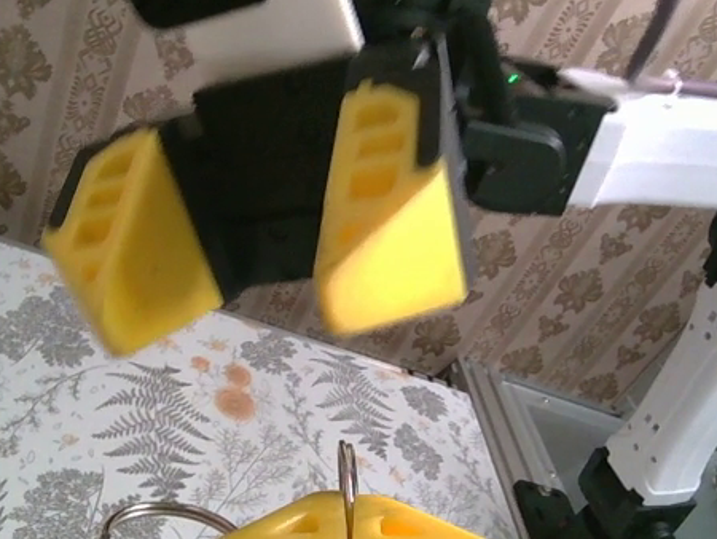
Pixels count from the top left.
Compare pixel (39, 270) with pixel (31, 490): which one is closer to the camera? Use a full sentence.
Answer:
Between pixel (39, 270) and pixel (31, 490), the one that comes first in depth is pixel (31, 490).
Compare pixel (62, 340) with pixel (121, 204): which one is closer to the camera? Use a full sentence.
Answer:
Between pixel (62, 340) and pixel (121, 204), the one that comes first in depth is pixel (121, 204).
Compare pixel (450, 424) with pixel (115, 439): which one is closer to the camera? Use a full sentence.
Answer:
Between pixel (450, 424) and pixel (115, 439), the one that comes first in depth is pixel (115, 439).
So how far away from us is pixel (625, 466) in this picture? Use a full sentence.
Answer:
In this image, the depth of pixel (625, 466) is roughly 535 millimeters.
